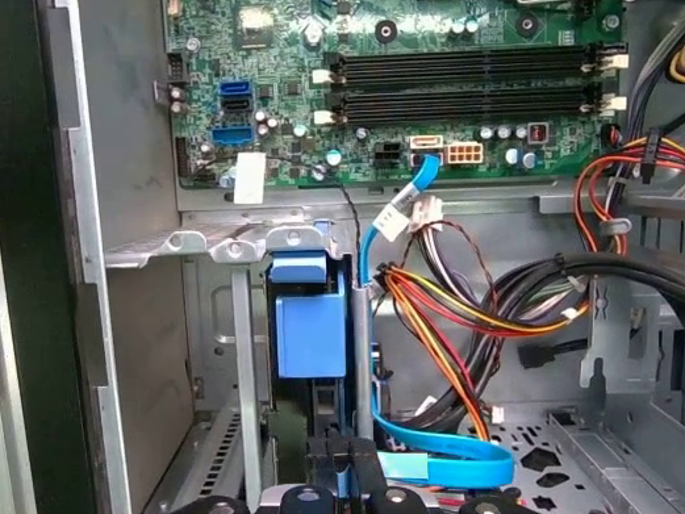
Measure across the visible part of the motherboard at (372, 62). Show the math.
Physical size ≈ 23.5 cm
Edge pixels: (168, 62), (623, 62)
Apparent size = 623 - 168 = 455 px
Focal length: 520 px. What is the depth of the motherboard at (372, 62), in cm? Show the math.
Depth = focal length × physical size / apparent size = 520 × 23.5 / 455 = 26.9 cm
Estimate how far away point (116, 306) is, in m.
0.22
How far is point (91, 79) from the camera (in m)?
0.21
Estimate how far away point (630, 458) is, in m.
0.28
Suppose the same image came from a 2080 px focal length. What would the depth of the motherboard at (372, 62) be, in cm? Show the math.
Depth = focal length × physical size / apparent size = 2080 × 23.5 / 455 = 107.4 cm
